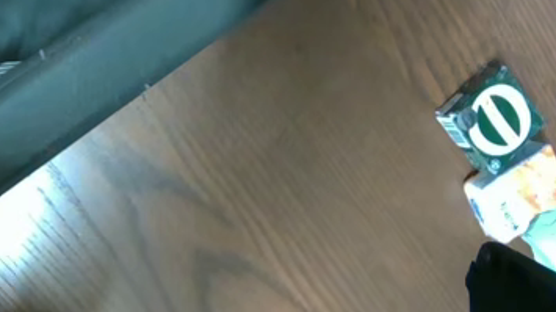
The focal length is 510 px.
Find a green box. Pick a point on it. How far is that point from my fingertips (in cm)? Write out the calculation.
Where the fingertips would meet: pixel (214, 274), depth ≈ 9.5 cm
Green box: pixel (489, 116), depth ≈ 39.8 cm
Forward = object depth - fingertip depth = 39.8 - 9.5 = 30.3 cm
Right of the fingertips ≈ 21.3 cm
Down from the fingertips ≈ -1.6 cm
Straight-line distance = √(forward² + right² + down²) = √(30.3² + 21.3² + (-1.6)²) = 37.1 cm
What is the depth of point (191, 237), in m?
0.384
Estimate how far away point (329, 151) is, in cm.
40.1
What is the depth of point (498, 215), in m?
0.403
